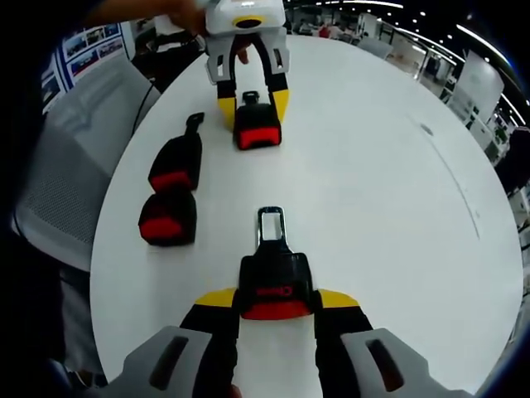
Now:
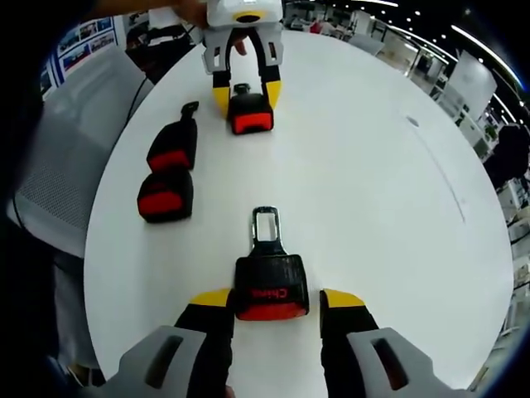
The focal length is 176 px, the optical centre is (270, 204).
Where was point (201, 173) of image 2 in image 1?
[206, 194]
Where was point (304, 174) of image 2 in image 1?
[314, 195]
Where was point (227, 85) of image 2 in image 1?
[232, 96]
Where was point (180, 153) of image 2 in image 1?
[182, 174]
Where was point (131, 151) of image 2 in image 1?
[135, 165]
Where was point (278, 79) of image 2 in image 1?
[286, 87]
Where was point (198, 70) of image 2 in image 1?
[204, 78]
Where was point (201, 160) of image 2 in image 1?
[206, 178]
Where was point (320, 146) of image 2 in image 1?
[331, 162]
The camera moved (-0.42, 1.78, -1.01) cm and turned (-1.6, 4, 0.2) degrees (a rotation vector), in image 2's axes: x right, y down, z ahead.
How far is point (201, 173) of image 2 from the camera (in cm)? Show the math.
Same point in image 1: (206, 194)
Lens distortion: small
Corrected for the turn = (206, 194) rotated by (1.6, -4, -0.2) degrees = (192, 189)
Disparity in y = 189 − 173 = 16 px
Pixels from centre = 189 − 204 = -15 px
Depth = (focal length × move down − pixels from centre × move ahead) / disparity = (176 × 1.78 − (-15) × (-1.01)) / 16 = (313.28 − 15.15) / 16 = 298.13 / 16 = 18.6 cm
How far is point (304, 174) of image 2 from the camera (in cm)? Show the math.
Same point in image 1: (314, 195)
Lens distortion: small
Corrected for the turn = (314, 195) rotated by (1.6, -4, -0.2) degrees = (301, 190)
Disparity in y = 190 − 174 = 16 px
Pixels from centre = 190 − 204 = -14 px
Depth = (focal length × move down − pixels from centre × move ahead) / disparity = (176 × 1.78 − (-14) × (-1.01)) / 16 = (313.28 − 14.14) / 16 = 299.14 / 16 = 18.7 cm
